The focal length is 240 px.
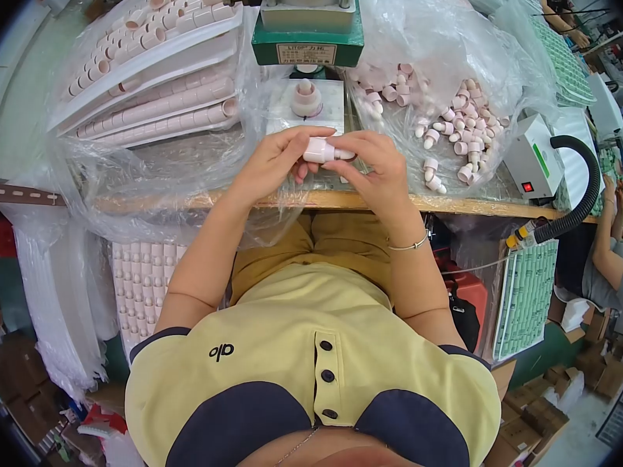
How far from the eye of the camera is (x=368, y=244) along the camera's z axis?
0.462 meters

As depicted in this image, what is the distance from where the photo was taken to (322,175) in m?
0.400

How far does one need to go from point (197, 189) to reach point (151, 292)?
0.320m

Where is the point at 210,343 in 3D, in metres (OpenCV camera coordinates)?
(-0.102, 0.111, 0.208)

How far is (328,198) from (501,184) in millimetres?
405

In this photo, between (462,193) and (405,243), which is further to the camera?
(462,193)

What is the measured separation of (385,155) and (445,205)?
21.9 centimetres

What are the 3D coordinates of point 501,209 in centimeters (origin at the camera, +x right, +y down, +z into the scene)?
(40.2, -4.9, 38.9)

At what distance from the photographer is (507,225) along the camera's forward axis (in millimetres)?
646

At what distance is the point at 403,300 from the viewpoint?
0.337 meters

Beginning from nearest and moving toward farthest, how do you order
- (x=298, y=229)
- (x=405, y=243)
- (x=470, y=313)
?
1. (x=405, y=243)
2. (x=298, y=229)
3. (x=470, y=313)

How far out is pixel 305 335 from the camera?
224 millimetres

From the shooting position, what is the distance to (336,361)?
0.649 ft

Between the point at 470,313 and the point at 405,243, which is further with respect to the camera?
the point at 470,313

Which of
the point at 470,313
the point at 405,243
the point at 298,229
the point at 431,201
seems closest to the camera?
the point at 405,243

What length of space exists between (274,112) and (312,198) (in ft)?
0.502

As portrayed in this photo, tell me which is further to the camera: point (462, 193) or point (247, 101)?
point (462, 193)

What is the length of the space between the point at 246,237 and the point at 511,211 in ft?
1.867

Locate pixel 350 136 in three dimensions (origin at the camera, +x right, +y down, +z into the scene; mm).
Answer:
(44, -111, 254)

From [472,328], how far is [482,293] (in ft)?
0.423

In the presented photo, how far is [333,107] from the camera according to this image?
343mm

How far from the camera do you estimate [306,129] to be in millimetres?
273

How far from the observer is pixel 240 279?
18.90 inches
